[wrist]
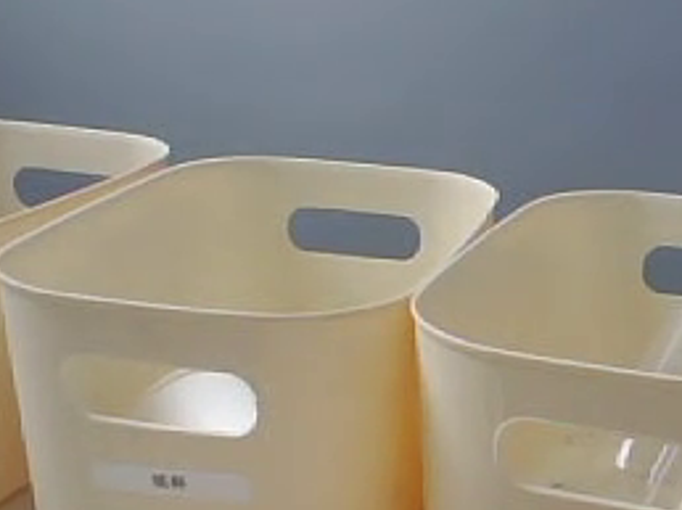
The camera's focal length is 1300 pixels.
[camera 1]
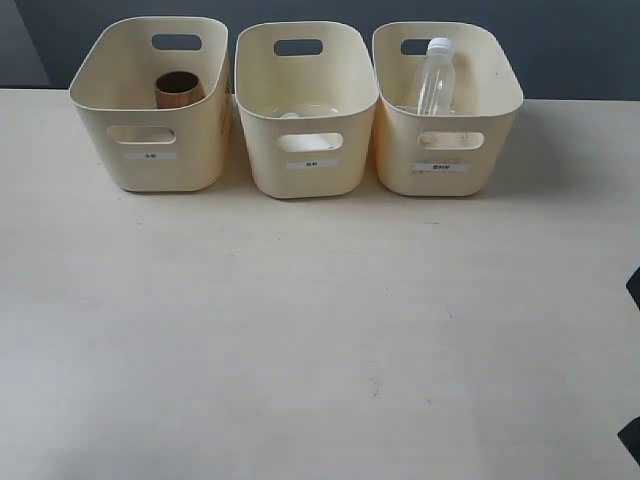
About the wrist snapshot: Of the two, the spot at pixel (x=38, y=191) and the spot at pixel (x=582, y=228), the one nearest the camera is the spot at pixel (x=582, y=228).
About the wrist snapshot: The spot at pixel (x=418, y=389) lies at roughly 0.47 meters from the camera.
